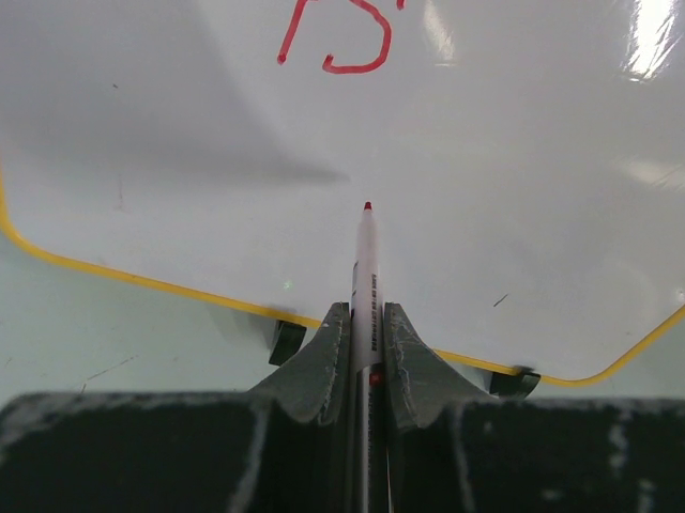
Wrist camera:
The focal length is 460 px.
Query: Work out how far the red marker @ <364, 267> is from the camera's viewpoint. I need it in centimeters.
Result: Maybe 15.8cm.
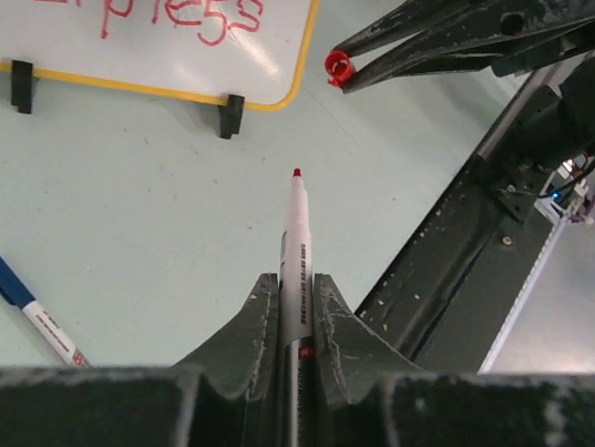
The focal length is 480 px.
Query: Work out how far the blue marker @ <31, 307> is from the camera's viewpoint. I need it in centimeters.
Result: Maybe 30.9cm.
